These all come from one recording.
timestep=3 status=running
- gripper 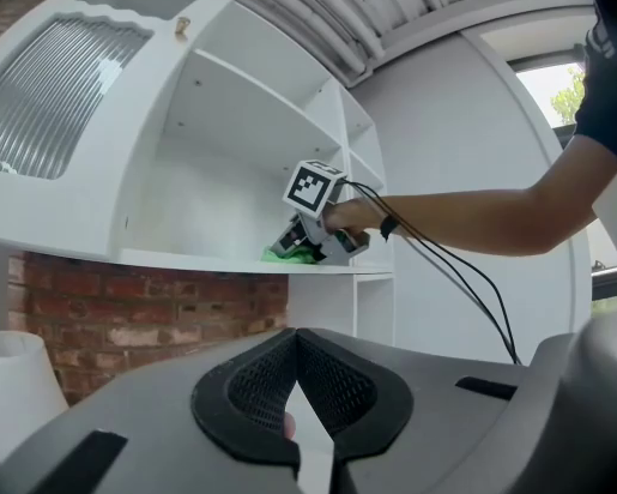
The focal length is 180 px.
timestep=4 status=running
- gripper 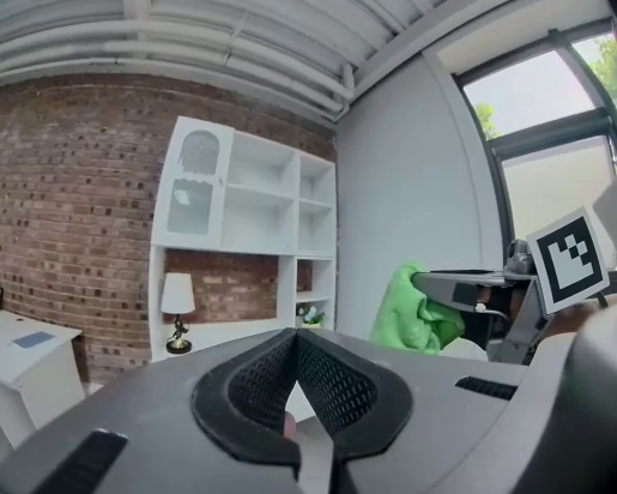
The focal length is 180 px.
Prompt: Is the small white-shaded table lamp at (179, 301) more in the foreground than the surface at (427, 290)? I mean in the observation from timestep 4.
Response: no

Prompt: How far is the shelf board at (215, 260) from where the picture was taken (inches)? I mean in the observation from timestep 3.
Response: about 7.4 inches

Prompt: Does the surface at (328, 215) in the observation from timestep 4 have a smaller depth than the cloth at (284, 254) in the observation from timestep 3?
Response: no

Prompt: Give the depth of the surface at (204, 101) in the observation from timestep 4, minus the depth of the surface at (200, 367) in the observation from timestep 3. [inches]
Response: 36.5 inches

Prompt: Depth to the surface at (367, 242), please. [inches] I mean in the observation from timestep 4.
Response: about 55.2 inches

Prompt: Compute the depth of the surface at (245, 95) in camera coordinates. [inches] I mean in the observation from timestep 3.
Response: about 10.5 inches

